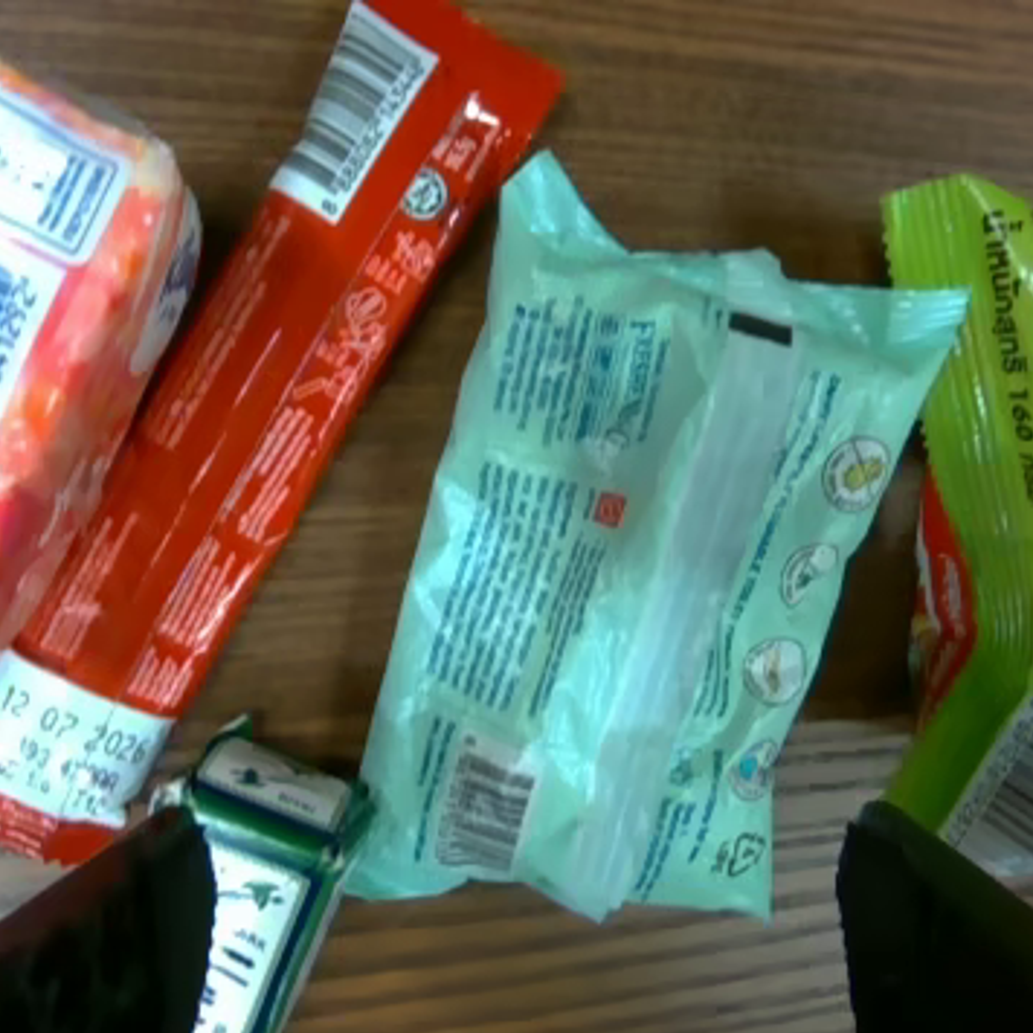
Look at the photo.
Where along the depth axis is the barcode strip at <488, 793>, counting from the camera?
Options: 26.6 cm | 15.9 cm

15.9 cm

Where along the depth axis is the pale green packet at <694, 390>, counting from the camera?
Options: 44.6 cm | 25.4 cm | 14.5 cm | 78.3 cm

14.5 cm

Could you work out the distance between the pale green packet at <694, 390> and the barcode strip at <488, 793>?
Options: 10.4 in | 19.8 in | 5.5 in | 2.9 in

2.9 in

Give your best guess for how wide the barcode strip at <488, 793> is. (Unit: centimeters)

1.3 cm

